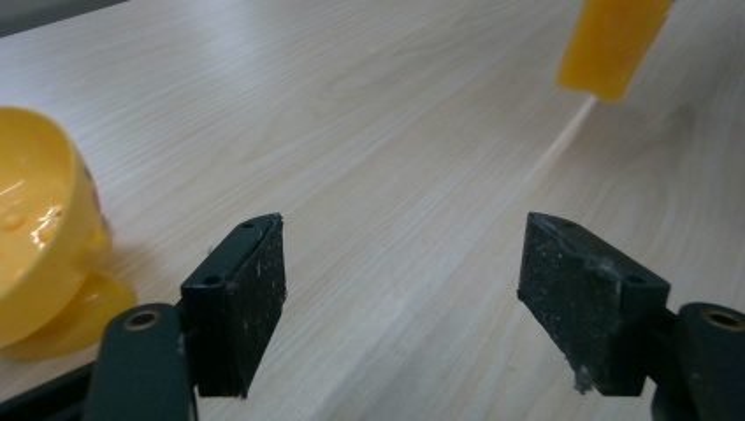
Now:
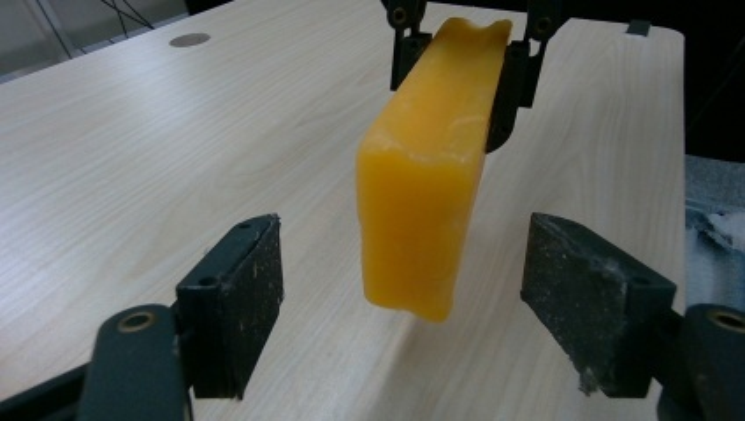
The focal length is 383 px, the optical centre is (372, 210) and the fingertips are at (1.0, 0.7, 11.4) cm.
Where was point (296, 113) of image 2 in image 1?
[391, 44]
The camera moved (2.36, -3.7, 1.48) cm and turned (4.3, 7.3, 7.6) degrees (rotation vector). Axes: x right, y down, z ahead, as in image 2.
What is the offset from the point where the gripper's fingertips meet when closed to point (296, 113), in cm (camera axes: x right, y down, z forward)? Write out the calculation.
Match in image 1: (391, 44)
Lens distortion: small
Without the rotation = (391, 44) rotated by (-4.3, -7.3, -7.6) degrees = (323, 78)
Disparity in y = 78 − 113 = -35 px
Pixels from centre = 78 − 210 = -132 px
Depth = (focal length × move down − pixels from centre × move ahead) / disparity = (383 × (-3.7) − (-132) × 1.48) / (-35) = (-1417.1 − (-195.36)) / (-35) = -1221.74 / (-35) = 34.9 cm
Right of the camera ≈ -7.0 cm
Down from the camera ≈ -9.0 cm
Offset = (right, down, depth) − fingertips = (-7.0, -9.0, 34.9) − (1.0, 0.7, 11.4) = (-8.0, -9.7, 23.5) cm
Would closing now pinch that exact spot? no
